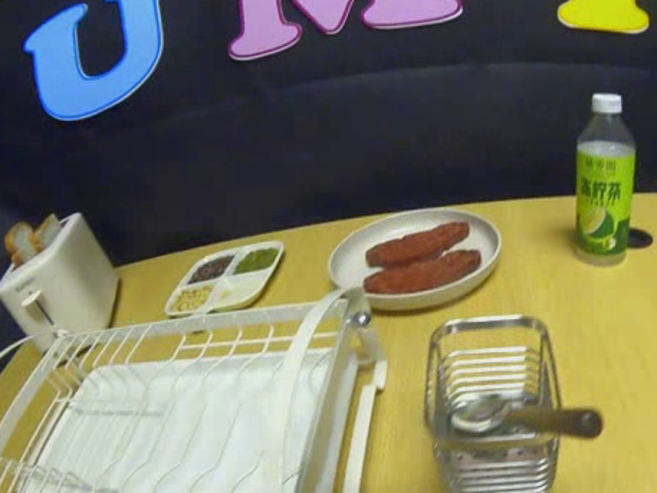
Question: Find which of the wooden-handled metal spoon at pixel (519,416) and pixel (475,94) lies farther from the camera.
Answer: pixel (475,94)

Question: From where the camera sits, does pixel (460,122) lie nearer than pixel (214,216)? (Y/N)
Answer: Y

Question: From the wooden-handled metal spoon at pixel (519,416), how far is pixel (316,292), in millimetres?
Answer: 371 millimetres

